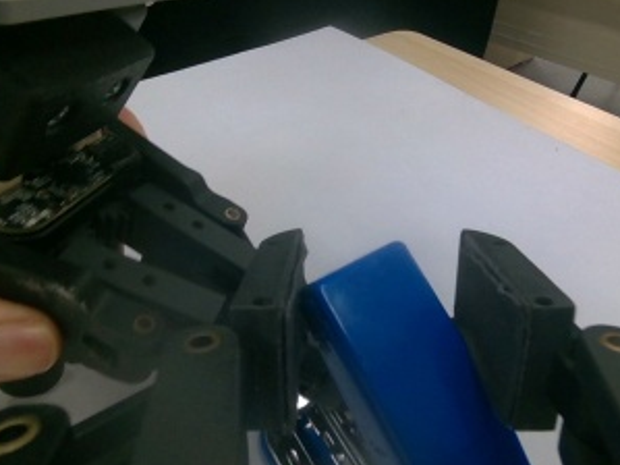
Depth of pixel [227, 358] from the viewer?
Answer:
About 2.4 inches.
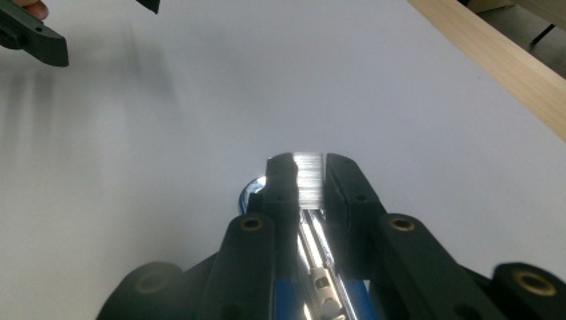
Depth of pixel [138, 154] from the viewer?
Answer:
About 8.8 inches.
